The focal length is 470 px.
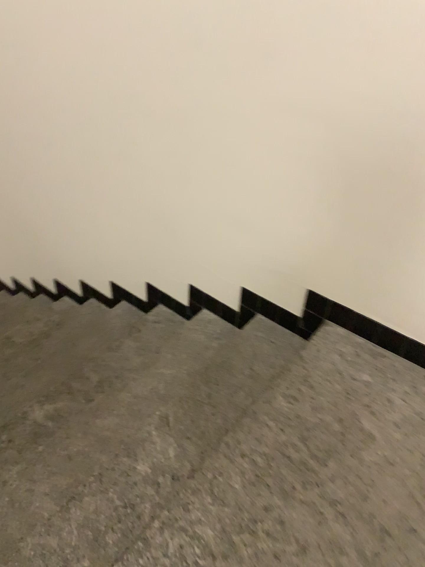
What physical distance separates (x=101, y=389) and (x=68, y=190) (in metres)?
1.12

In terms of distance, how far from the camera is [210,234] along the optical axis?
2.02 m

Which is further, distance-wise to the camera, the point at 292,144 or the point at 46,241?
the point at 46,241

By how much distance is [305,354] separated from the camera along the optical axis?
5.60ft

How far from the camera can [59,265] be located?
3025 millimetres

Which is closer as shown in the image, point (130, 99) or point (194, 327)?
point (130, 99)

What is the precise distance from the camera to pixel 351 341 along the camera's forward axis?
5.77 feet

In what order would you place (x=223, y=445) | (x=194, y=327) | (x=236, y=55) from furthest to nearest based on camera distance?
(x=194, y=327)
(x=236, y=55)
(x=223, y=445)

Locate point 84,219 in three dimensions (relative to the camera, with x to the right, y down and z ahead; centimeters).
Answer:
(-70, -32, 257)

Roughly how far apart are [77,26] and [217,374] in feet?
4.89

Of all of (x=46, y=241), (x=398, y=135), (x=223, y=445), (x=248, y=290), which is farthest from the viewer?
(x=46, y=241)

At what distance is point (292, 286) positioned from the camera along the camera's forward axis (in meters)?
1.87

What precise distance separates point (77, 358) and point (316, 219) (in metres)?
1.37

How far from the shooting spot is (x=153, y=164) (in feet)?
6.63

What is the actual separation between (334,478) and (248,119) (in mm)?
1163

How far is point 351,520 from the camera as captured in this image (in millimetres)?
1249

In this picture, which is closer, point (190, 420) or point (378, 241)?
point (378, 241)

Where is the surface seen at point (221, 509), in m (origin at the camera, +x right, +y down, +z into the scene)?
(0.03, 0.62, 1.25)

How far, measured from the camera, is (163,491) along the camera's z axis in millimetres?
1421

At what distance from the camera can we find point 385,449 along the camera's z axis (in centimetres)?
141

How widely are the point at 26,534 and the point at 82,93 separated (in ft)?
5.58

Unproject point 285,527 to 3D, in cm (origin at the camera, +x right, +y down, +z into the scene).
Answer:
(19, 65, 123)

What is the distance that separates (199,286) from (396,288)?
937 millimetres
